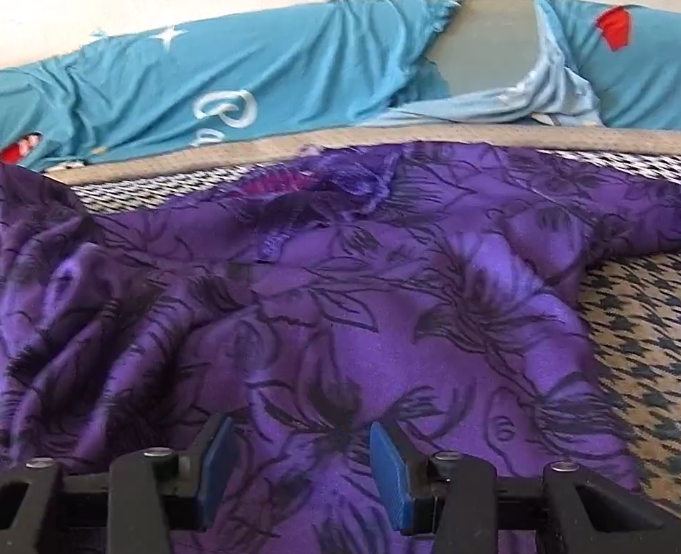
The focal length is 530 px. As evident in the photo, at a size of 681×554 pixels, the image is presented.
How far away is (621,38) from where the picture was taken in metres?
0.53

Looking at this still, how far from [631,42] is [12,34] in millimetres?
877

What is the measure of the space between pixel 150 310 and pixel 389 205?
0.24 metres

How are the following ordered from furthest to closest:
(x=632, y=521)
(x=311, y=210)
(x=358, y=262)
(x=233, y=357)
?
1. (x=311, y=210)
2. (x=358, y=262)
3. (x=233, y=357)
4. (x=632, y=521)

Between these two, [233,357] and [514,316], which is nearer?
[233,357]

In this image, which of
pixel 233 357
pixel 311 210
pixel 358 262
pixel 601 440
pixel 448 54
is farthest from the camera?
pixel 448 54

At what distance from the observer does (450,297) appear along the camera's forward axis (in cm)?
25.9

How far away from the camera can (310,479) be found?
0.19m

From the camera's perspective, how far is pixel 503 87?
0.56 metres

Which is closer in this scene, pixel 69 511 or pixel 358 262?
pixel 69 511

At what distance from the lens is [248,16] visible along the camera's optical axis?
0.59 metres

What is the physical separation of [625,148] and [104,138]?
0.63m

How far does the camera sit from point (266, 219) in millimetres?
408

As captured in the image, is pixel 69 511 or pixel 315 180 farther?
pixel 315 180

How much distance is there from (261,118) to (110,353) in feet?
1.44

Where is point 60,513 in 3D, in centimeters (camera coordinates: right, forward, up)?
(-4.5, 7.3, -3.8)

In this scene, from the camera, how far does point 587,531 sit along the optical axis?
0.214 feet

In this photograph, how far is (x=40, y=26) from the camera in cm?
66.4

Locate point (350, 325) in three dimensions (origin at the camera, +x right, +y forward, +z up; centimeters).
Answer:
(0.4, 23.6, -2.1)

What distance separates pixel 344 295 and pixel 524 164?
0.892ft

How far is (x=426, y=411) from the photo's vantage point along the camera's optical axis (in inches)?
8.34

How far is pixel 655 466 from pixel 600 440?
3.8 centimetres

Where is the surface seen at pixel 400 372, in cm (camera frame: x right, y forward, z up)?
(2.5, 22.2, -4.0)
